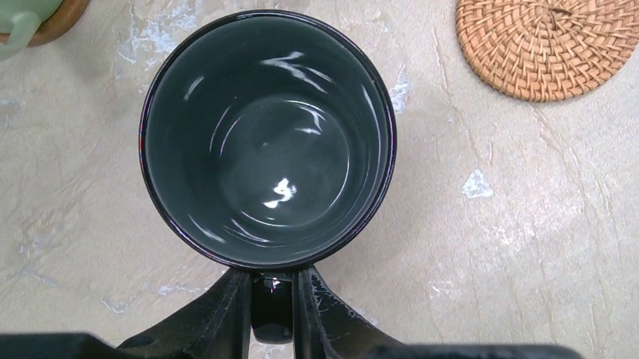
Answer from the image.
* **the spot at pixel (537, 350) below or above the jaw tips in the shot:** Below.
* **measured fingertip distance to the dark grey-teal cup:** 6.3 cm.
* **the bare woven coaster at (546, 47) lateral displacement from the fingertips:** 14.8 cm right.
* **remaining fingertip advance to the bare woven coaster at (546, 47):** 12.1 cm.
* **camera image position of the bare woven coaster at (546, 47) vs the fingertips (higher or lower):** Higher.
